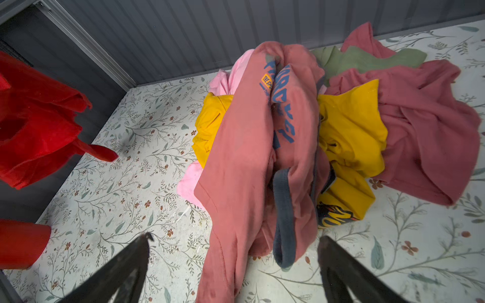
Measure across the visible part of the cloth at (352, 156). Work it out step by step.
Physical size ≈ 17.8 cm
Opposite edges: (352, 89), (352, 220)
Size in the image = 220 - 89 = 131 px
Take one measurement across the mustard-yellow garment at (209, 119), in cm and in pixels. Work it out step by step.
Physical size ≈ 14.0 cm
Opposite edges: (195, 154), (220, 95)
Size in the image = √((220 - 195)² + (154 - 95)²) = 64 px
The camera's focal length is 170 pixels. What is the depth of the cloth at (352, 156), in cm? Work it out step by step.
Depth = focal length × physical size / size in the image = 170 × 17.8 / 131 = 23.1 cm
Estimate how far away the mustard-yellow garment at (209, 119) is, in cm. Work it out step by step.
Depth = focal length × physical size / size in the image = 170 × 14.0 / 64 = 37.2 cm
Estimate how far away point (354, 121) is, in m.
0.248
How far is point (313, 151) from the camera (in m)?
0.171
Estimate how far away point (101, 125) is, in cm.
74.9
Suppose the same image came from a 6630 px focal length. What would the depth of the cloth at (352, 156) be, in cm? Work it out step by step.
Depth = focal length × physical size / size in the image = 6630 × 17.8 / 131 = 900.9 cm
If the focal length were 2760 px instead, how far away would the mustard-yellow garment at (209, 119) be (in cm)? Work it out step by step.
Depth = focal length × physical size / size in the image = 2760 × 14.0 / 64 = 603.8 cm
